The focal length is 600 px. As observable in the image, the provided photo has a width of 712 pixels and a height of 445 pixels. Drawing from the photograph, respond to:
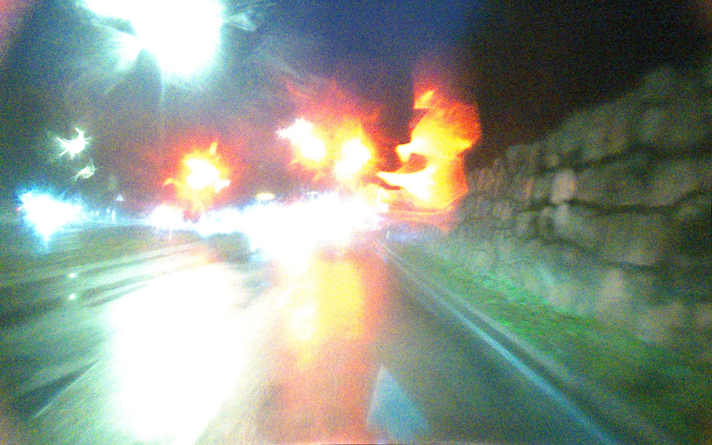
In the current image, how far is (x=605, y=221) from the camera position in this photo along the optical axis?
791 centimetres

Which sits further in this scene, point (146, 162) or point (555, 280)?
point (146, 162)

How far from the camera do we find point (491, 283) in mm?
12083

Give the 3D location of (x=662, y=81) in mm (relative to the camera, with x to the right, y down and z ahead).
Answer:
(3411, -1480, 6780)

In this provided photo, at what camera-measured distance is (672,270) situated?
6161mm

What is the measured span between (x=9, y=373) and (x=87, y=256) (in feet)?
41.3

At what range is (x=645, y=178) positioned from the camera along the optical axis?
6.91 metres

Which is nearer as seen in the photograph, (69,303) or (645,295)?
(645,295)

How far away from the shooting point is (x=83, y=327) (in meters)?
7.95

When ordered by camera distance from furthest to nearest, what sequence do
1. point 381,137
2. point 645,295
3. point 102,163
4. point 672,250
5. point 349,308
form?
point 102,163 → point 381,137 → point 349,308 → point 645,295 → point 672,250

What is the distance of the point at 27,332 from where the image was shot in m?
7.53

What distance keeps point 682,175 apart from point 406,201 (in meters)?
40.4

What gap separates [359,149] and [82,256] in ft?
101

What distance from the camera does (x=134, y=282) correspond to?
12537 mm

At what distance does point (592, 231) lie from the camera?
8257 mm

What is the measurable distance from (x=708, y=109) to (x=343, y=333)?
4.83 m

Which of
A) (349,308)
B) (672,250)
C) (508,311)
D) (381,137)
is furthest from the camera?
(381,137)

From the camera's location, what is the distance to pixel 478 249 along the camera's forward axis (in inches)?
592

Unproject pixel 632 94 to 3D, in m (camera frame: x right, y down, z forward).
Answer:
(3.42, -1.50, 7.55)

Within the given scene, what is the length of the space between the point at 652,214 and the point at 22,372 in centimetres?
676

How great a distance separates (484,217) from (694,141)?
882 centimetres

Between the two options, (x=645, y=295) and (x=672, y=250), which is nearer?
(x=672, y=250)

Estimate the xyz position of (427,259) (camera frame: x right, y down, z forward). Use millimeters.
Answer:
(2294, 1338, 21022)
